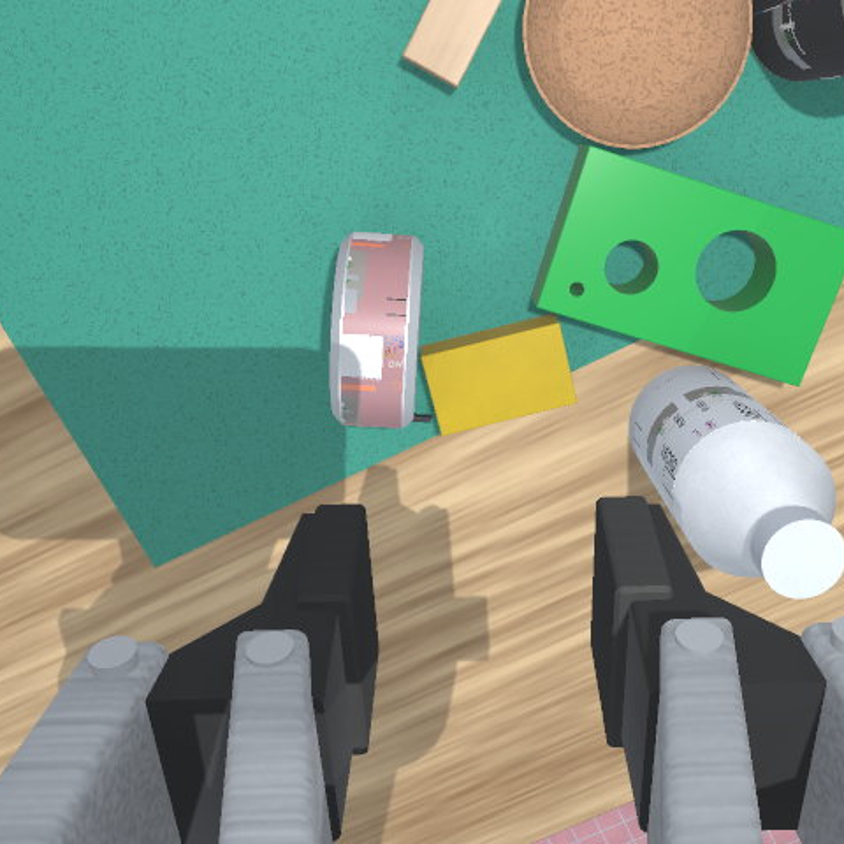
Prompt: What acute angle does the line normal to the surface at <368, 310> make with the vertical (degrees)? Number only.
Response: 23

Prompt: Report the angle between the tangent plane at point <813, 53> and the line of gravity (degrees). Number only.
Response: 0

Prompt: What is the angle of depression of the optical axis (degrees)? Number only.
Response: 74

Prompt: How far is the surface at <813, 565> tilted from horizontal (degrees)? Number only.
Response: 0

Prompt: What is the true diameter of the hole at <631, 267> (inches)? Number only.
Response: 1

